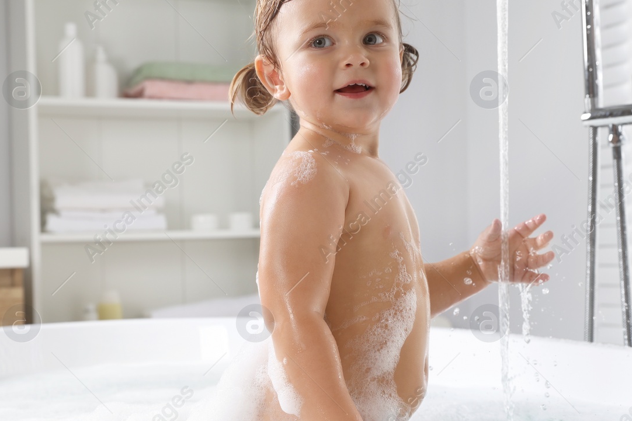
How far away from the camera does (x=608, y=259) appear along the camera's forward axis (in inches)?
71.5

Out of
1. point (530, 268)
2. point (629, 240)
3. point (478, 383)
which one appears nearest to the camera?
point (530, 268)

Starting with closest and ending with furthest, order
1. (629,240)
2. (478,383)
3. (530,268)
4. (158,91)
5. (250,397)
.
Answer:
(250,397) < (530,268) < (478,383) < (629,240) < (158,91)

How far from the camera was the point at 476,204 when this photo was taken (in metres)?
2.38

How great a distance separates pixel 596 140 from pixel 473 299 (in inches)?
47.0

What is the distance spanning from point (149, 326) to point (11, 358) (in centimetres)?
26

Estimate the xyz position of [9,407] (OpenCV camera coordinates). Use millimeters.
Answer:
(-484, 312, 1310)

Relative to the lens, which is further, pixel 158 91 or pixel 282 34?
pixel 158 91

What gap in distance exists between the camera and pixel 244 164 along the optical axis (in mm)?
2577

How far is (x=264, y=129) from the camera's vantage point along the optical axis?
2.49 metres

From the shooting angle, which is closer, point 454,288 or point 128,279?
point 454,288

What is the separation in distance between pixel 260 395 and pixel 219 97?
5.03 ft

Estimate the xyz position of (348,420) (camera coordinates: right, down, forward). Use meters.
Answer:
(0.03, 0.19, 0.74)

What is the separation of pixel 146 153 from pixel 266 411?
172cm

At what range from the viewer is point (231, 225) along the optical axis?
239 centimetres

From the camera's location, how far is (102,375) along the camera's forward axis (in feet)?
5.12

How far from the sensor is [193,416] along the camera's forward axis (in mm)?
947

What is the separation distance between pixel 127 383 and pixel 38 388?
6.0 inches

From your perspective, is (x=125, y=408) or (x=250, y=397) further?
(x=125, y=408)

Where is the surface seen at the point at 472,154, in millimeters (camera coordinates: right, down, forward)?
(471, -168, 2384)

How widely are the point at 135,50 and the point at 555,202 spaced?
1333 mm

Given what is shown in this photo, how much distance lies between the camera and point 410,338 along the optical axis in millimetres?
942

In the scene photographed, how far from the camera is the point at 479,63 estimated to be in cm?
233
